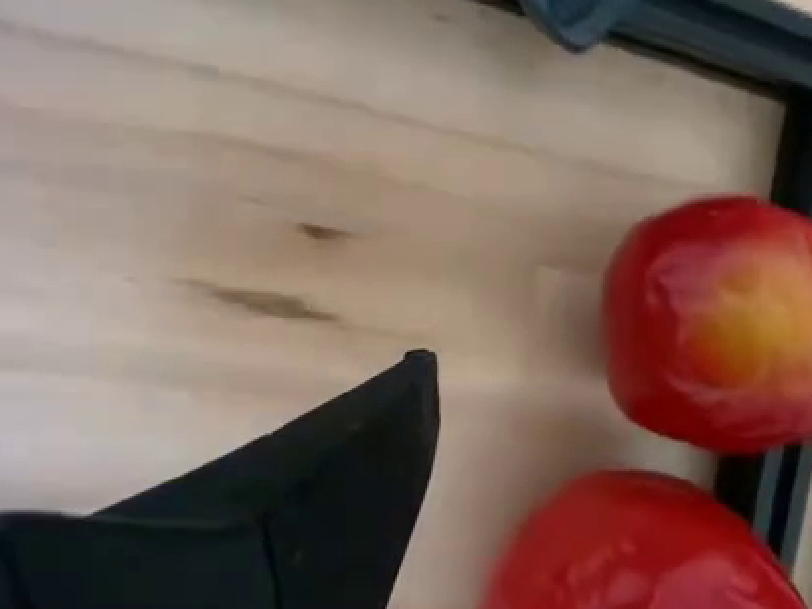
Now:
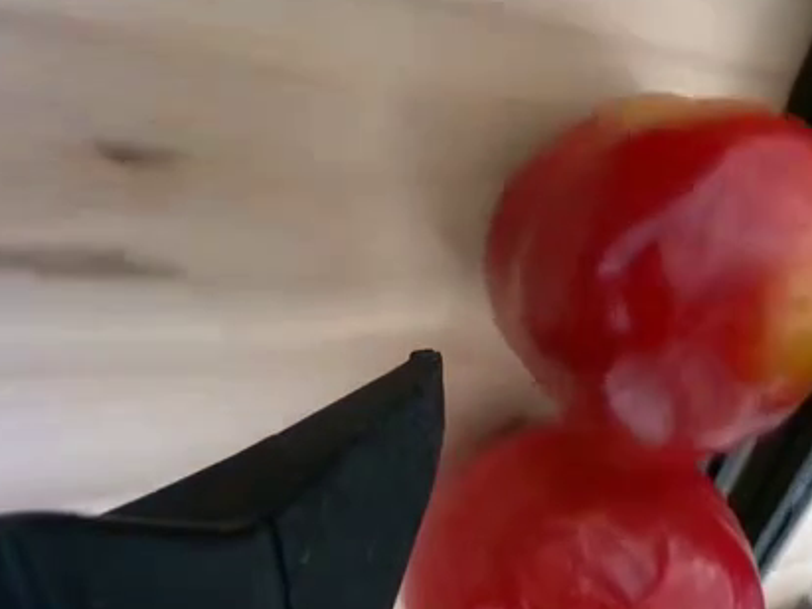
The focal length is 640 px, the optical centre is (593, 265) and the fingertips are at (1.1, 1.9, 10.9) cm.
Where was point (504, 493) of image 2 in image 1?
[555, 522]
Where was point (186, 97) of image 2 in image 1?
[358, 199]
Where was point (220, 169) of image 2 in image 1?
[380, 247]
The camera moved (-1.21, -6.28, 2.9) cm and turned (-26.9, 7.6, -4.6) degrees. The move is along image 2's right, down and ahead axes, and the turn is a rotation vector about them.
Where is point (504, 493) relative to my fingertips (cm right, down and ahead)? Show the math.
Same point in image 1: (555, 522)
Lens distortion: small
Corrected for the turn = (555, 522) rotated by (26.9, -7.6, 4.6) degrees = (465, 203)
Shift in y = 203 - 493 = -290 px
Pixels from centre = 203 - 265 = -62 px
Depth = (focal length * move down - pixels from centre * move ahead) / shift = (640 * (-6.28) - (-62) * 2.9) / (-290) = (-4019.2 - (-179.8)) / (-290) = -3839.4 / (-290) = 13.2 cm
Right of the camera = (x - centre x) * depth / focal length = (504 - 593) * 13.2 / 640 = -1.8 cm
Down from the camera = (y - centre y) * depth / focal length = (493 - 265) * 13.2 / 640 = 4.7 cm
From the fingertips = (right, down, depth) - fingertips = (-1.8, 4.7, 13.2) - (1.1, 1.9, 10.9) = (-2.9, 2.8, 2.3) cm
Between the fingers? no
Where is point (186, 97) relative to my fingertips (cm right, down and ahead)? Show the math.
Same point in image 1: (358, 199)
Lens distortion: small
Corrected for the turn = (358, 199) rotated by (26.9, -7.6, 4.6) degrees = (217, -196)
Shift in y = -196 - 97 = -293 px
Pixels from centre = -196 - 265 = -461 px
Depth = (focal length * move down - pixels from centre * move ahead) / shift = (640 * (-6.28) - (-461) * 2.9) / (-293) = (-4019.2 - (-1336.9)) / (-293) = -2682.3 / (-293) = 9.2 cm
Right of the camera = (x - centre x) * depth / focal length = (186 - 593) * 9.2 / 640 = -5.9 cm
Down from the camera = (y - centre y) * depth / focal length = (97 - 265) * 9.2 / 640 = -2.4 cm
From the fingertips = (right, down, depth) - fingertips = (-5.9, -2.4, 9.2) - (1.1, 1.9, 10.9) = (-7.0, -4.3, -1.7) cm
Between the fingers? no
